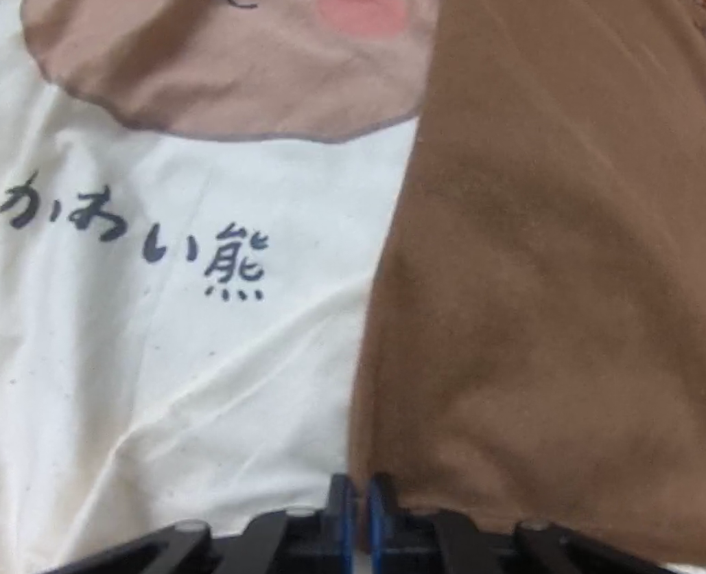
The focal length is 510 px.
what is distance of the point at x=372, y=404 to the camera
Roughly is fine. 14 centimeters
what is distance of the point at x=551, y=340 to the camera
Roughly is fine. 15 centimeters
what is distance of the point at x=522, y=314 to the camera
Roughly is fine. 15 centimeters
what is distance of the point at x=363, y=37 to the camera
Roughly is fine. 17 centimeters
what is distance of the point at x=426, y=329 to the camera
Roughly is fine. 14 centimeters
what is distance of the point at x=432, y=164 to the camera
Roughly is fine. 15 centimeters
